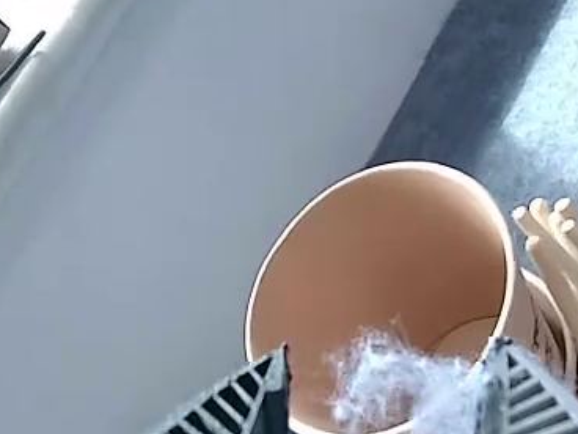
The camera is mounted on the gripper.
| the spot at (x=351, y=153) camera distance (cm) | 56.3 |
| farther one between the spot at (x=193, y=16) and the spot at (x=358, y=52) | spot at (x=358, y=52) |
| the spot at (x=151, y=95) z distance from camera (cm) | 44.0 |
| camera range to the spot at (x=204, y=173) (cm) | 47.8 |
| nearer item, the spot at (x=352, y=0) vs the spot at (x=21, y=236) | spot at (x=21, y=236) |
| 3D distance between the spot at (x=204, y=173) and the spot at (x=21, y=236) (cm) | 12.7 |
